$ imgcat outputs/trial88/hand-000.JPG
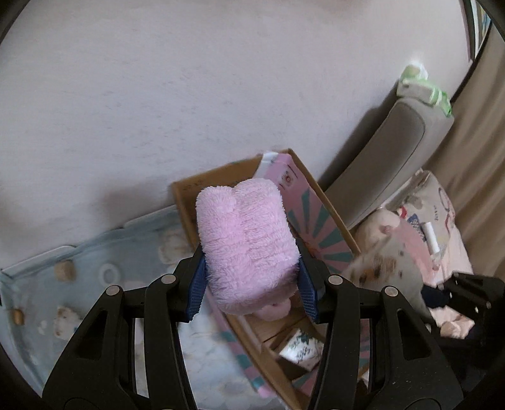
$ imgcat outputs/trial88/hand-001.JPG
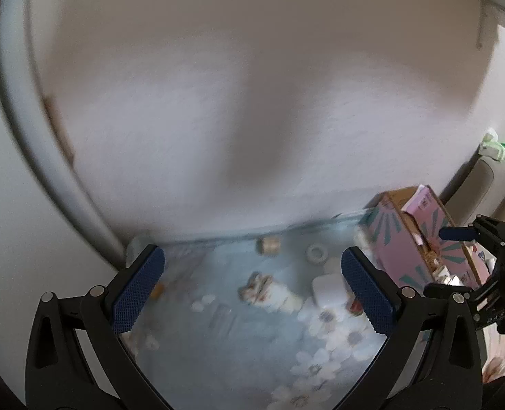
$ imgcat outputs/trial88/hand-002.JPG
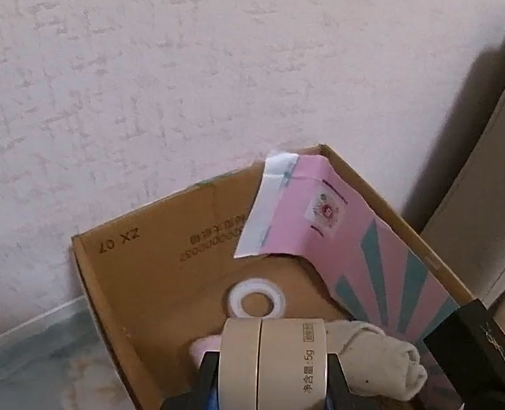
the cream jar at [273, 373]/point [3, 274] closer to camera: the cream jar at [273, 373]
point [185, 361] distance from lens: 25 cm
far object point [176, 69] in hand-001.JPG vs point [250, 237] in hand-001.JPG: point [250, 237] in hand-001.JPG
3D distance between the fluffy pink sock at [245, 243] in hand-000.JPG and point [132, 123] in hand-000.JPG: 14 cm
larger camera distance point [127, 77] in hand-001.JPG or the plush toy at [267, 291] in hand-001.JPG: the plush toy at [267, 291] in hand-001.JPG
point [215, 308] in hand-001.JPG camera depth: 29 cm
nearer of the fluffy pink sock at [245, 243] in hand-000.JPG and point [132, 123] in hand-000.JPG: the fluffy pink sock at [245, 243] in hand-000.JPG
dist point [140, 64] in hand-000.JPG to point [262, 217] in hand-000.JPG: 15 cm
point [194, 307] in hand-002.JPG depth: 28 cm
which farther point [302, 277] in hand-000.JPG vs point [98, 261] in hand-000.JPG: point [98, 261] in hand-000.JPG
